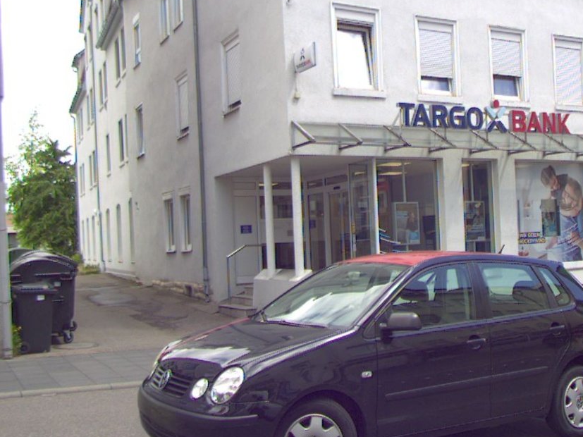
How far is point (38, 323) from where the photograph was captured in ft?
37.7

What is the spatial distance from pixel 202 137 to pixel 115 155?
12028 millimetres

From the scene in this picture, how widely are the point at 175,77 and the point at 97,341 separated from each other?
9.66 meters

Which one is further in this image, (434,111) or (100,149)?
(100,149)

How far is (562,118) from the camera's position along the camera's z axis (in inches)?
652

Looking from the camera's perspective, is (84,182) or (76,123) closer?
(84,182)

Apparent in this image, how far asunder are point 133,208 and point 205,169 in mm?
7345

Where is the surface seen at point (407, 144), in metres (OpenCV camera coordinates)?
(2.46, -1.49, 14.46)

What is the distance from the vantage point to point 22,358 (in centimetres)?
1016

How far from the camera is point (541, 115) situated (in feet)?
50.2

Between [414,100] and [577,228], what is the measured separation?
6.22 metres

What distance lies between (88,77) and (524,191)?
2595cm

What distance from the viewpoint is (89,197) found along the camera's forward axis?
1483 inches

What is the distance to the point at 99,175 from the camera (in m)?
33.2

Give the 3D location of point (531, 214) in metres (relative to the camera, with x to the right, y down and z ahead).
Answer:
(5.75, -0.09, 16.22)

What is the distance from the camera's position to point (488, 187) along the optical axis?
15602mm

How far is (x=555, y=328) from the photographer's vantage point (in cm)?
532

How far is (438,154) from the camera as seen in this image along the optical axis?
1487cm

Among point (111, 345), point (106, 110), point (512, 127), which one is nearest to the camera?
point (111, 345)

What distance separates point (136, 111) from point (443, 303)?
19.5 m

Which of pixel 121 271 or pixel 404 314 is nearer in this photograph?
pixel 404 314

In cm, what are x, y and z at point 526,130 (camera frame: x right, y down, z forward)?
(554, -200, 1604)

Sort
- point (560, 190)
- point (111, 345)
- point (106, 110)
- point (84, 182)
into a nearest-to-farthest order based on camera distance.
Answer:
1. point (111, 345)
2. point (560, 190)
3. point (106, 110)
4. point (84, 182)
